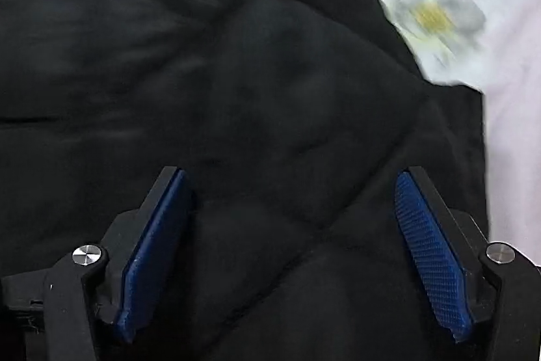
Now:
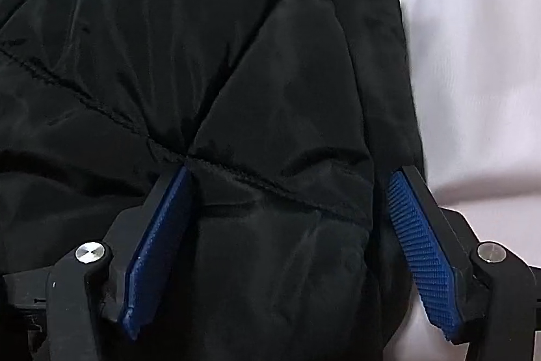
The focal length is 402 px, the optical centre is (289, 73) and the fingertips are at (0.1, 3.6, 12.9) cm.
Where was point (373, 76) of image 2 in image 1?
[469, 200]
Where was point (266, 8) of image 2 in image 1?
[401, 133]
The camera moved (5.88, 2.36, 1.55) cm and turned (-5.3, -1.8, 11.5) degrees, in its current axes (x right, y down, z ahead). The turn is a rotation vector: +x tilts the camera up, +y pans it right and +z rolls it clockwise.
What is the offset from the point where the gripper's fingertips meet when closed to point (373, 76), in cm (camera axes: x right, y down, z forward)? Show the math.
In image 1: (469, 200)
Lens distortion: too large to triangulate
Estimated depth ≈ 13.7 cm
Right of the camera = (x - centre x) · depth / focal length = (373 - 289) · 13.7 / 402 = 2.9 cm
Down from the camera = (y - centre y) · depth / focal length = (76 - 73) · 13.7 / 402 = 0.1 cm
Offset = (right, down, depth) - fingertips = (2.9, 0.1, 13.7) - (0.1, 3.6, 12.9) = (2.8, -3.5, 0.8) cm
Between the fingers? no
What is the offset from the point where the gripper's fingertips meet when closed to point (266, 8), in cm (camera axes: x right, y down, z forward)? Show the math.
In image 1: (401, 133)
Lens distortion: small
With the camera's turn undone = (401, 133) rotated by (5.3, 1.8, -11.5) degrees = (420, 71)
Disparity in x = 420 - 266 = 154 px
Pixels from centre = 420 - 289 = 131 px
Depth = (focal length · move right - pixels from centre · move ahead) / disparity = (402 · 5.88 - 131 · 1.55) / 154 = (2363.76 - 203.05) / 154 = 2160.71 / 154 = 14.0 cm
Right of the camera = (x - centre x) · depth / focal length = (266 - 289) · 14.0 / 402 = -0.8 cm
Down from the camera = (y - centre y) · depth / focal length = (8 - 73) · 14.0 / 402 = -2.3 cm
Offset = (right, down, depth) - fingertips = (-0.8, -2.3, 14.0) - (0.1, 3.6, 12.9) = (-0.9, -5.9, 1.1) cm
Between the fingers? no
